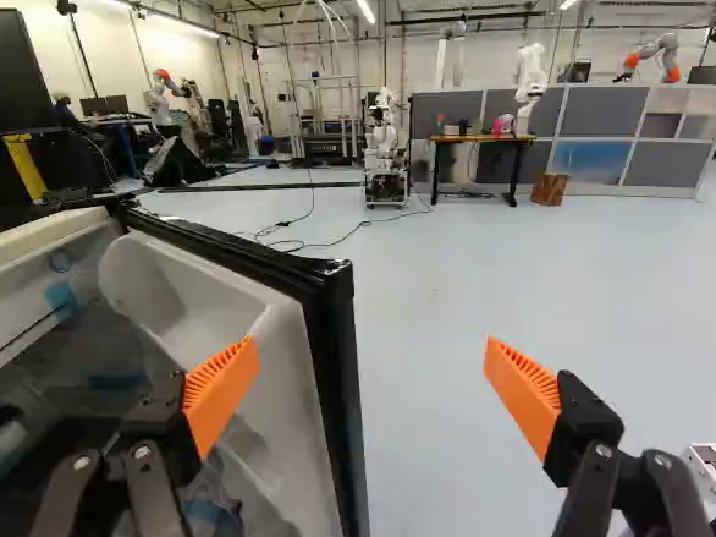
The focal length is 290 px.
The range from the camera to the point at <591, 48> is 6.22 m.
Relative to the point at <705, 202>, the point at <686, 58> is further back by 2.67 m.
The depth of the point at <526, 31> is 6.39 m.
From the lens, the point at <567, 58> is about 6.38 m away.
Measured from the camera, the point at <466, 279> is 1.85 m away.
